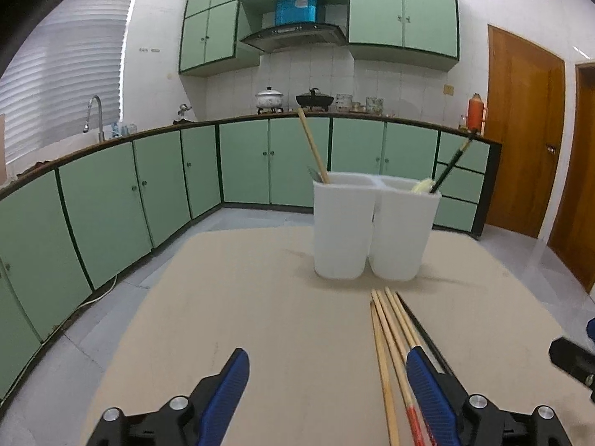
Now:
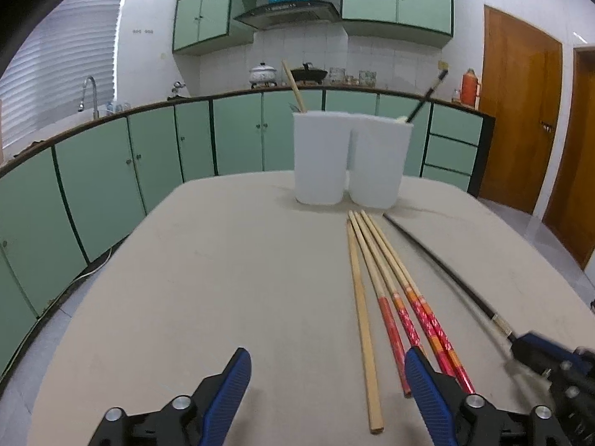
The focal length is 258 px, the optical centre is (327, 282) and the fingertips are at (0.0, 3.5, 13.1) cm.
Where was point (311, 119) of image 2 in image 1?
[333, 191]
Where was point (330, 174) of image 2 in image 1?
[351, 248]
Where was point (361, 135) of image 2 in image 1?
[385, 207]
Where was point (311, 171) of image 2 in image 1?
[333, 245]
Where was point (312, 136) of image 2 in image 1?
[335, 209]
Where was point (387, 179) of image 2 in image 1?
[409, 251]
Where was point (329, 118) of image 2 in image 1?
[351, 190]
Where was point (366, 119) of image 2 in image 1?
[390, 191]
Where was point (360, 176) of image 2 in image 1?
[383, 248]
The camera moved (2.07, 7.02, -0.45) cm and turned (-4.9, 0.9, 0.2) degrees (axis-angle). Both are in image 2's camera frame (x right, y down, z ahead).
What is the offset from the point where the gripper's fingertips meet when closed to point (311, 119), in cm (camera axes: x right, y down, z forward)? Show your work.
Match in image 1: (333, 191)
Lens distortion: too large to triangulate
Depth by eye: about 25.0 cm
Right of the camera: about -1.9 cm
Down from the camera: about -18.5 cm
Offset = (right, down, depth) - fingertips = (-1.9, -18.5, 25.0) - (0.0, 3.5, 13.1) = (-1.9, -22.0, 11.9) cm
If I closed now, would that point be between the fingertips? no
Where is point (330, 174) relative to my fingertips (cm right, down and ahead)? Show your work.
Match in image 1: (351, 248)
Lens distortion: too large to triangulate
Depth by eye: about 30.1 cm
Right of the camera: about 0.3 cm
Down from the camera: about -13.5 cm
Offset = (right, down, depth) - fingertips = (0.3, -13.5, 30.1) - (0.0, 3.5, 13.1) = (0.3, -17.0, 17.0) cm
If I closed now, would that point be between the fingertips? no
